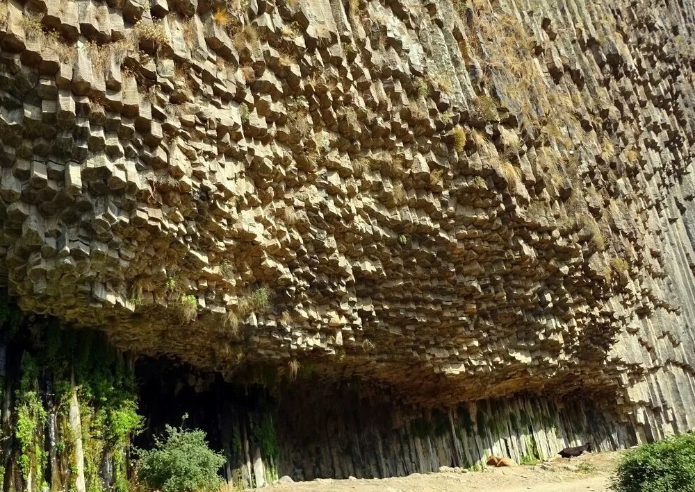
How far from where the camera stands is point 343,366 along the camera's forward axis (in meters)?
13.5

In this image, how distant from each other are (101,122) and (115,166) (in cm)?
52

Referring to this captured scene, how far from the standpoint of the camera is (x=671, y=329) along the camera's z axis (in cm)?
2008

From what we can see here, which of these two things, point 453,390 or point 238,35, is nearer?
point 238,35

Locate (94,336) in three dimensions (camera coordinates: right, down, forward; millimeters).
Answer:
(-3519, 1252, 10443)

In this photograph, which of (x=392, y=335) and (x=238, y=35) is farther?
(x=392, y=335)

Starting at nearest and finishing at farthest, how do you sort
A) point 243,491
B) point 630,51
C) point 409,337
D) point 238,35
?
point 238,35 → point 243,491 → point 409,337 → point 630,51

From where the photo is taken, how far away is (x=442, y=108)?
39.6 ft

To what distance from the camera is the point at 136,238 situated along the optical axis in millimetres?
9113

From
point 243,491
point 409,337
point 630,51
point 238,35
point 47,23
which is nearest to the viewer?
point 47,23

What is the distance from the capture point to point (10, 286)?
9134 mm

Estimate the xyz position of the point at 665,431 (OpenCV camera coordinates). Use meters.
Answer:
(8.38, 4.90, 19.49)

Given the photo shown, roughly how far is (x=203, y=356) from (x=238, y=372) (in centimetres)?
113

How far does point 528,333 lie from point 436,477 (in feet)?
11.5

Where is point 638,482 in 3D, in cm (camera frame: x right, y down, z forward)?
(416, 338, 1062)

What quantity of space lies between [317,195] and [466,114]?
10.8ft

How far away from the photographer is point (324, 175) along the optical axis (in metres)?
10.9

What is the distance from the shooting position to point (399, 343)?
44.5 ft

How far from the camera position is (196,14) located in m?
9.19

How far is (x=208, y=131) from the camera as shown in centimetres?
919

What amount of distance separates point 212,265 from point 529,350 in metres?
8.02

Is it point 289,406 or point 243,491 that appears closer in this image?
point 243,491

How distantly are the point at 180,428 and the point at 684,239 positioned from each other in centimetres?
1710
